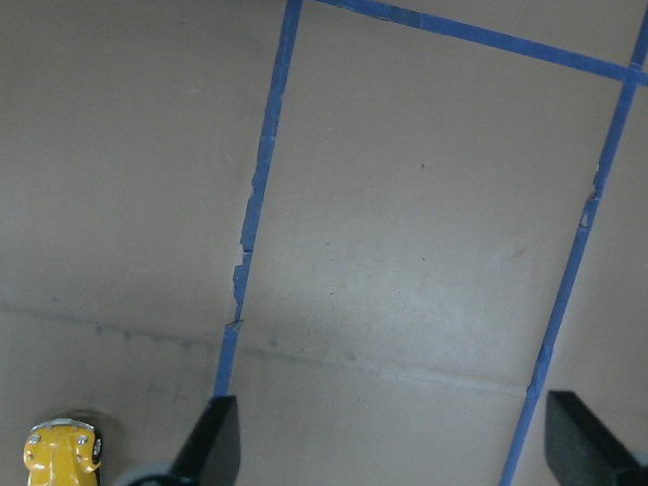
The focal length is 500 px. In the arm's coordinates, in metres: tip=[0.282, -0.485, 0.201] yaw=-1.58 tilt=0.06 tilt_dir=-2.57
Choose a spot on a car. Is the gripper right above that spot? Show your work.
Car: at (61, 447)
Spot straight below the gripper: (358, 264)
Offset right in the image ≈ -0.211 m
Offset up in the image ≈ -0.122 m
Image right, in the arm's axes = (cos(yaw), sin(yaw)) = (cos(-1.58), sin(-1.58)) = (-0.009, -1.000)
Image up, in the arm's axes = (-sin(yaw), cos(yaw)) = (1.000, -0.009)
Move = offset right * image right + offset up * image up = -0.211 * (-0.009, -1.000) + (-0.122) * (1.000, -0.009) = (-0.120, 0.212) m
Goal = tip + move = (0.282, -0.485) + (-0.120, 0.212) = (0.162, -0.273) m
Distance to move = sqrt((-0.120)^2 + 0.212^2) = 0.244 m
Lined up (within 0.02 m)? 0.244 >= 0.02, so no
